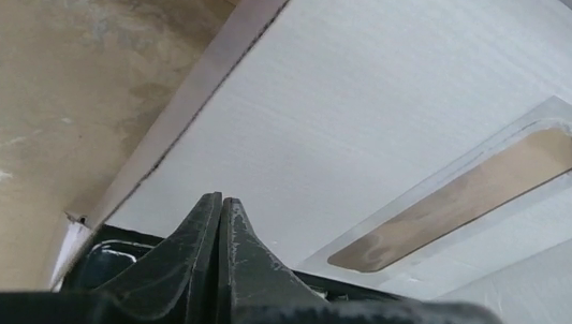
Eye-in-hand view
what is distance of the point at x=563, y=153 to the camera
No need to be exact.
approx. 207 mm

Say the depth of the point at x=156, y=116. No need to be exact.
approx. 314 mm

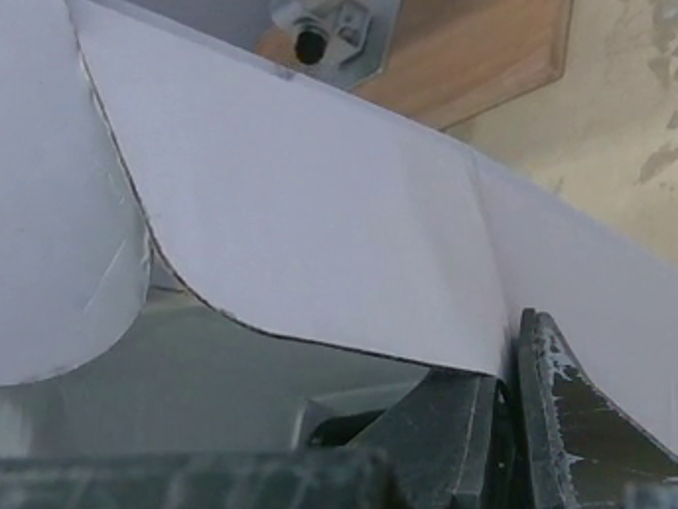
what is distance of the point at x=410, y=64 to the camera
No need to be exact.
approx. 587 mm

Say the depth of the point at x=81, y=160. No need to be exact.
approx. 116 mm

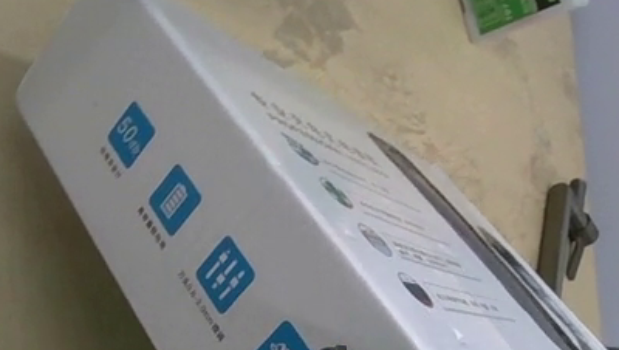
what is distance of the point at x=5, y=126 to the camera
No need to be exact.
approx. 286 mm

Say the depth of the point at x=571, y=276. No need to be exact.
approx. 716 mm

